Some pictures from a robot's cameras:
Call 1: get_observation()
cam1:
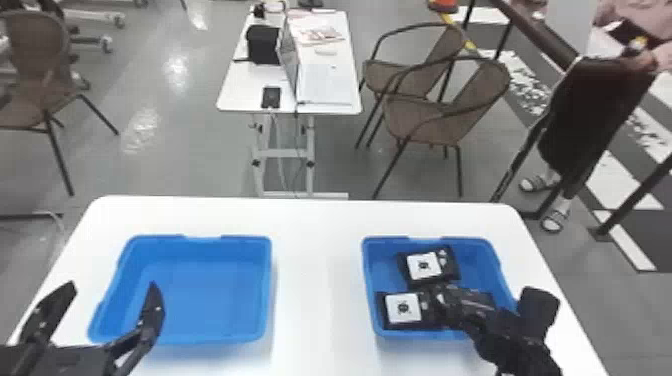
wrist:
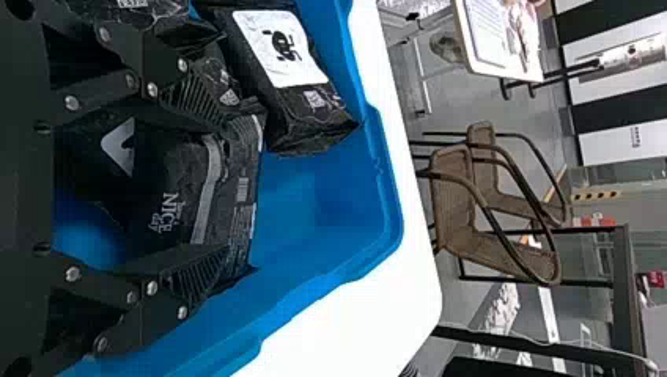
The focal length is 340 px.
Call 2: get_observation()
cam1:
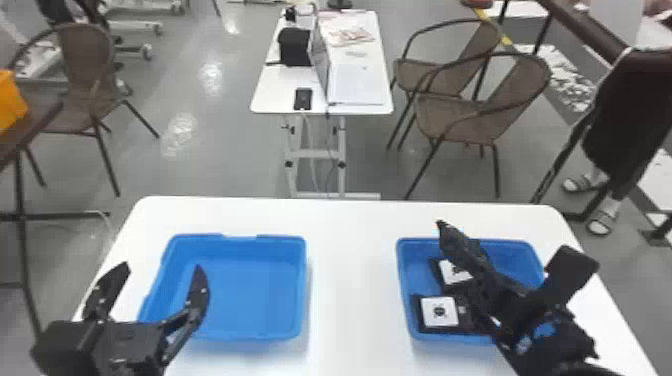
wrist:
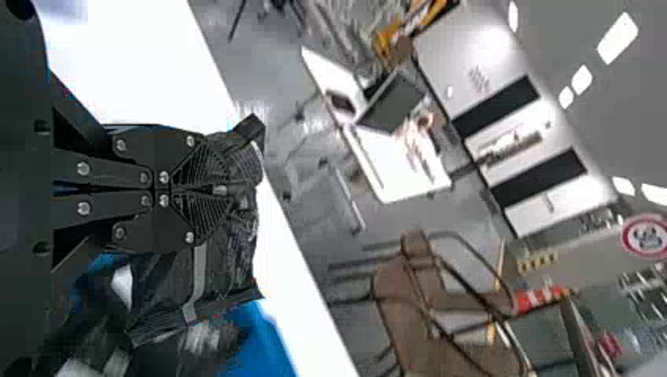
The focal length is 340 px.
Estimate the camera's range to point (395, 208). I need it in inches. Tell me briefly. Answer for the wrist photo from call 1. It's roughly 11.4 inches from the lens.
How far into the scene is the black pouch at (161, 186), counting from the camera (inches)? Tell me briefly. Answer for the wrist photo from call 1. The camera is 6.8 inches from the black pouch at (161, 186).
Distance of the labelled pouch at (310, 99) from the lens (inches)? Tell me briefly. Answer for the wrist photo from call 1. Looks like 9.5 inches.
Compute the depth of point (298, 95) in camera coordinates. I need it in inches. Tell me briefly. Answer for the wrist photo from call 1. 9.2 inches.
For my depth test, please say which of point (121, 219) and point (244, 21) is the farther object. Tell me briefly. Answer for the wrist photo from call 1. It's point (244, 21).
